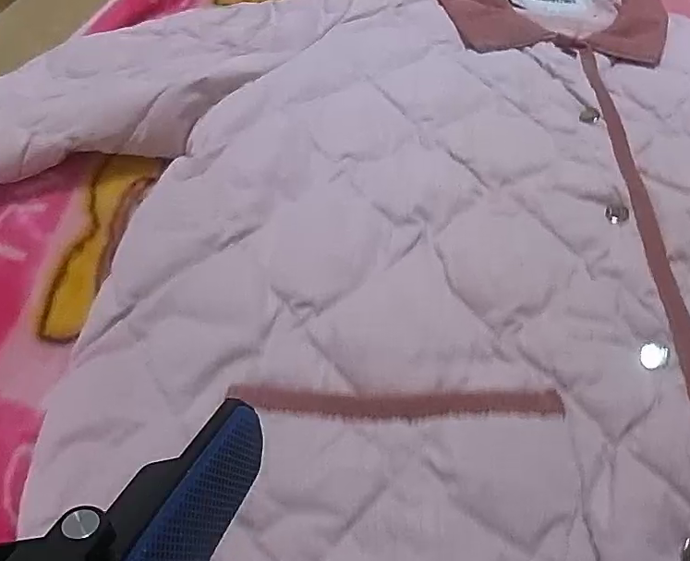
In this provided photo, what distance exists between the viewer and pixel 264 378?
247 mm

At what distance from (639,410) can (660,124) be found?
245 mm

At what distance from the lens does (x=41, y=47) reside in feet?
1.802

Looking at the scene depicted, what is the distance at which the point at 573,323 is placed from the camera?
25.3cm

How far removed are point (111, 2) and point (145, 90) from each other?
10.31 inches

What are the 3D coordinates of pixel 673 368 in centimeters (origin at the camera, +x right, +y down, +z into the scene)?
(15.1, 4.3, 23.1)

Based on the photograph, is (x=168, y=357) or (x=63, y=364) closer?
(x=168, y=357)

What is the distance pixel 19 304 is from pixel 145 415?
0.479 feet

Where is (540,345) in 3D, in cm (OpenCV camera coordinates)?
(8.8, 3.0, 24.7)

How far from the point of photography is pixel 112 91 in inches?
15.06

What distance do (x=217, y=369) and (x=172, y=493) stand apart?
16.6cm

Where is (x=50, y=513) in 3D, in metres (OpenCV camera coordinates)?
(-0.133, 0.098, 0.208)

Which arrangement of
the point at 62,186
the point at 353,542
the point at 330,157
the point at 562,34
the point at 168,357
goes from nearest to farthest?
the point at 353,542 < the point at 168,357 < the point at 330,157 < the point at 62,186 < the point at 562,34

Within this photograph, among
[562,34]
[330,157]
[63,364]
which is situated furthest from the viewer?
[562,34]

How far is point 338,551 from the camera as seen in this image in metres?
0.194

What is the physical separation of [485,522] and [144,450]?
0.142m

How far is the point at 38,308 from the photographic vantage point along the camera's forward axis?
31.6 cm

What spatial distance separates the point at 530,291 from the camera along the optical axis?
0.267m

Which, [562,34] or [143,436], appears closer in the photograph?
[143,436]

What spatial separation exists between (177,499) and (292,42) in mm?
404

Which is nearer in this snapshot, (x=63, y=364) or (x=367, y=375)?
(x=367, y=375)

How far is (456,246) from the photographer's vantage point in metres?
0.290

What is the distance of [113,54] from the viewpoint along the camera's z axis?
428 mm
